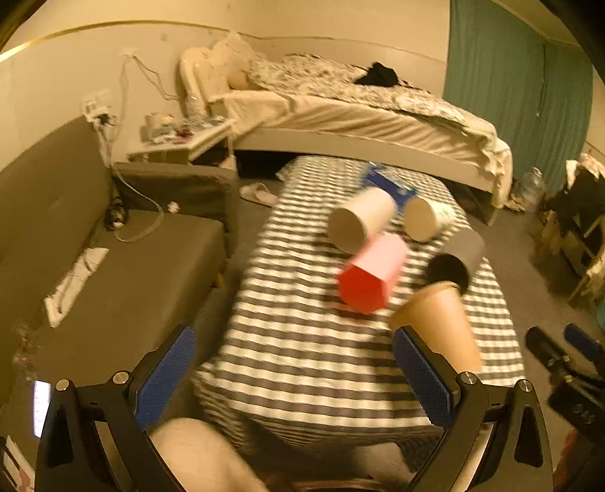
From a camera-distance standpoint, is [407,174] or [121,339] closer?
[121,339]

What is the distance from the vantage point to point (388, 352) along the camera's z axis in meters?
0.228

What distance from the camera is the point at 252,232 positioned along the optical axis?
1136mm

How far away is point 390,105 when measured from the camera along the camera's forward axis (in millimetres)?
1105

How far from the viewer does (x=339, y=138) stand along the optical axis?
1219 millimetres

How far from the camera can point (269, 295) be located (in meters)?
0.278

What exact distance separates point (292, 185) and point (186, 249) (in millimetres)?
363

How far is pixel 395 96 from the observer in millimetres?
1105

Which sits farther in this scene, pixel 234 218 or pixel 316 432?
pixel 234 218

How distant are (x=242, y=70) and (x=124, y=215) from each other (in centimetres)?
136.7

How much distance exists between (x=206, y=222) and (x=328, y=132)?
2.882 feet

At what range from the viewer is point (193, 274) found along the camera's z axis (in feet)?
1.922

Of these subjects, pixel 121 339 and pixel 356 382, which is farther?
pixel 121 339

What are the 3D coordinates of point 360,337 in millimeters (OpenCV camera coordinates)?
(63, 98, 242)

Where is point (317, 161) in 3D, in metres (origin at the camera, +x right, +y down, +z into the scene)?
(0.039, -0.213, 0.577)

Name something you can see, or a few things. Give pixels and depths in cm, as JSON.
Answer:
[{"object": "grey-and-white checked tablecloth", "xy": [302, 342], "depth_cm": 23.5}, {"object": "long cream-covered bed", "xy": [365, 121], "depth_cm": 115.4}]

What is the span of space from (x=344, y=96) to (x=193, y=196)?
3.335ft

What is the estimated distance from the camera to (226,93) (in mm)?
1307
